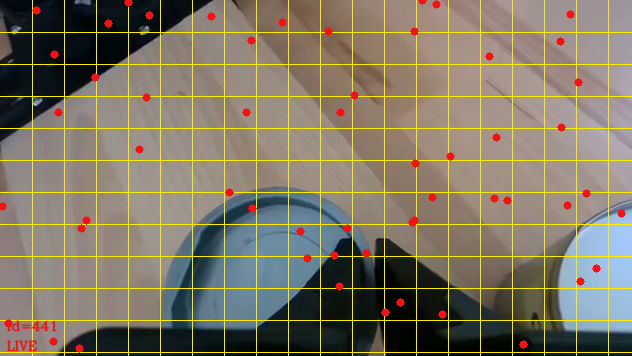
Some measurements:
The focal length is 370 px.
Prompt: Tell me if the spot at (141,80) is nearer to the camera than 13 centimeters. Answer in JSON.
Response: {"estimate": false}

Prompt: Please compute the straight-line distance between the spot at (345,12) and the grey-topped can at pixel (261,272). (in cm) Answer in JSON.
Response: {"estimate_cm": 25.2}

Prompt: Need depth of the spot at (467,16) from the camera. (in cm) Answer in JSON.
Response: {"estimate_cm": 27.2}

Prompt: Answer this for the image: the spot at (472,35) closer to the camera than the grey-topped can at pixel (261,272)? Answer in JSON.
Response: {"estimate": false}

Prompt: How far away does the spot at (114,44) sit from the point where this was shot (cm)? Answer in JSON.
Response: {"estimate_cm": 31.4}

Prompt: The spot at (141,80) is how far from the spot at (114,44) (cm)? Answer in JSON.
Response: {"estimate_cm": 8.2}

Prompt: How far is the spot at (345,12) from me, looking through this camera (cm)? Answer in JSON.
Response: {"estimate_cm": 30.4}

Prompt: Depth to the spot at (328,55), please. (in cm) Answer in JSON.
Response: {"estimate_cm": 28.9}

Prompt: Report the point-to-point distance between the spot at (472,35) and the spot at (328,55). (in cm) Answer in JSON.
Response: {"estimate_cm": 10.7}

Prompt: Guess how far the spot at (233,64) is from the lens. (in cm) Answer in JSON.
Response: {"estimate_cm": 24.6}

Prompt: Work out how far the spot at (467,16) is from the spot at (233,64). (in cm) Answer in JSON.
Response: {"estimate_cm": 17.6}

